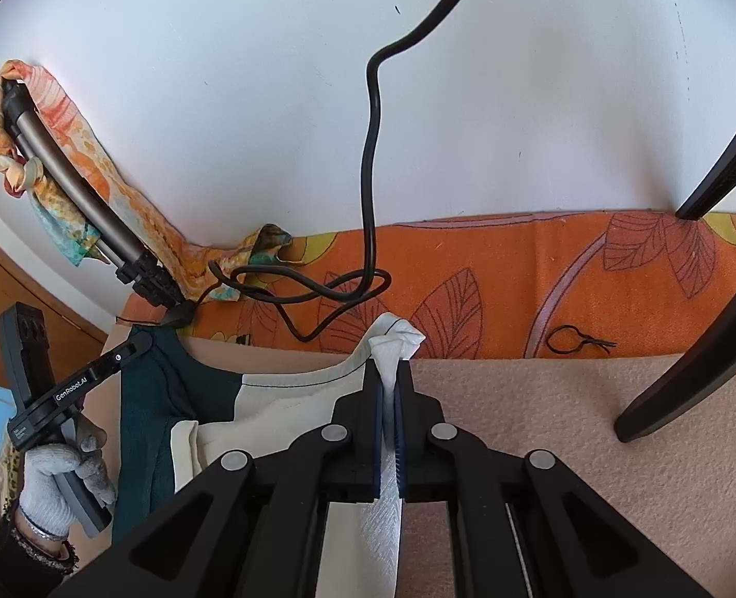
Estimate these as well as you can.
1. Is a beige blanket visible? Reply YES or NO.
YES
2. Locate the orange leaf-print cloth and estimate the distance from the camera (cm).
509,273, 15.8 cm
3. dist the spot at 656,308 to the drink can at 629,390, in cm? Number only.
Not in this picture
